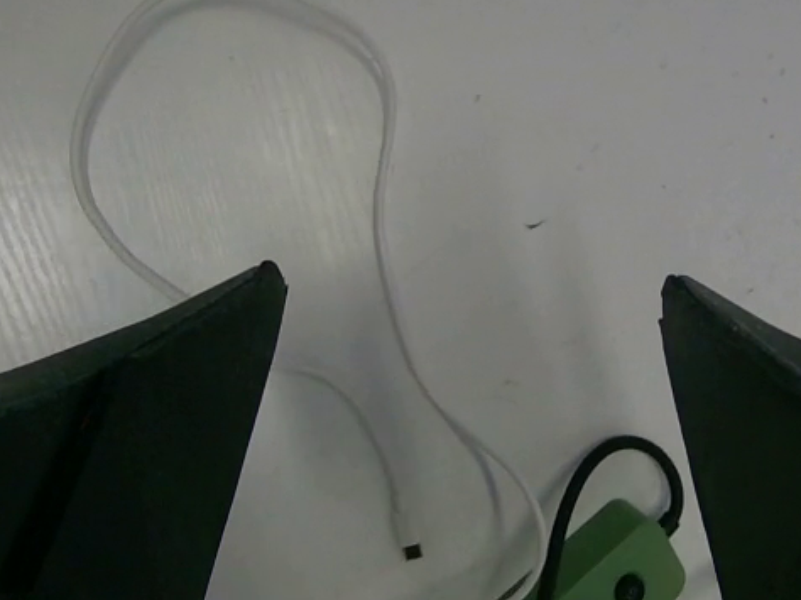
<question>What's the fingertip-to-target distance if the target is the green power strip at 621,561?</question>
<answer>23.3 cm.</answer>
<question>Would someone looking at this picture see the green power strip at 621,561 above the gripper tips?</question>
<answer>No.</answer>
